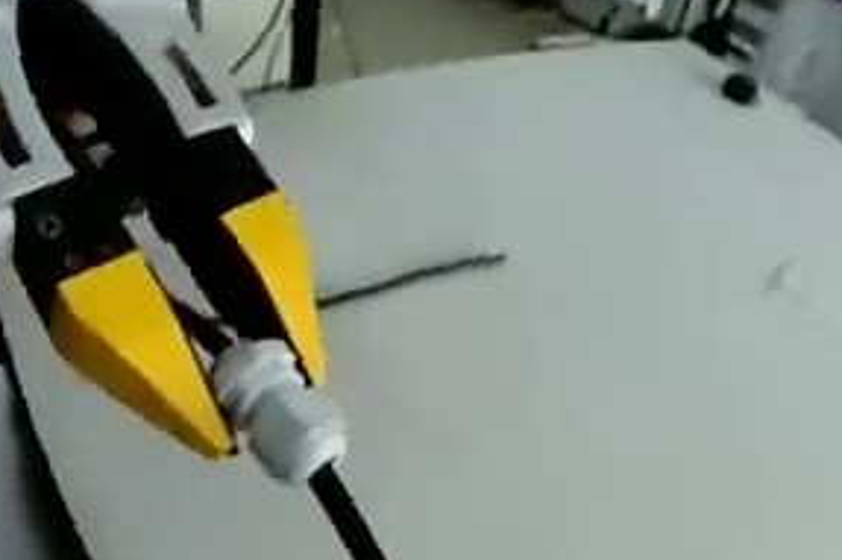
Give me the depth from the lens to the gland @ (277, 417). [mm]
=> 126
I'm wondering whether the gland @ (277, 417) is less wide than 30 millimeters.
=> yes
